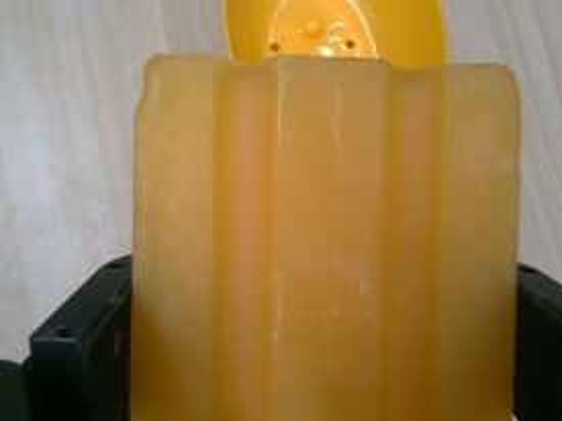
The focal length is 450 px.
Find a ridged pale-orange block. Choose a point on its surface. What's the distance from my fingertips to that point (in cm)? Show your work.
Where the fingertips would meet: at (304, 270), depth ≈ 11.2 cm
Ridged pale-orange block: at (325, 274), depth ≈ 7.4 cm
Forward = object depth - fingertip depth = 7.4 - 11.2 = -3.8 cm
Right of the fingertips ≈ 0.1 cm
Down from the fingertips ≈ -0.2 cm
Total distance = √(forward² + right² + down²) = √((-3.8)² + 0.1² + (-0.2)²) = 3.8 cm
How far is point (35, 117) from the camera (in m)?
0.200
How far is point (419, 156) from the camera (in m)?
0.076
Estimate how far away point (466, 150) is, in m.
0.076
